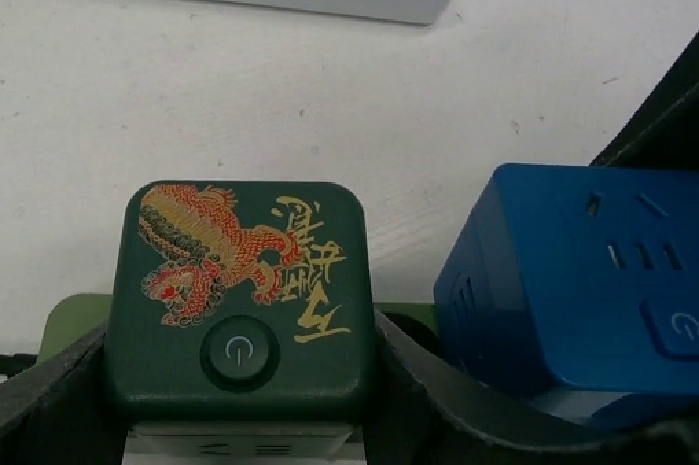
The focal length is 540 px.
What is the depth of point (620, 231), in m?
0.122
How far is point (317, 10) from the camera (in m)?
0.255
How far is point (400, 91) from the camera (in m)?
0.249
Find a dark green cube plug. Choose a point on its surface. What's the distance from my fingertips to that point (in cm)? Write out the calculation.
Where the fingertips would meet: at (249, 319), depth ~ 14.8 cm
Dark green cube plug: at (241, 336), depth ~ 10.7 cm
Forward = object depth - fingertip depth = 10.7 - 14.8 = -4.1 cm
Right of the fingertips ~ 0.0 cm
Down from the fingertips ~ -0.3 cm
Total distance = sqrt(forward**2 + right**2 + down**2) = sqrt((-4.1)**2 + 0.0**2 + (-0.3)**2) = 4.1 cm
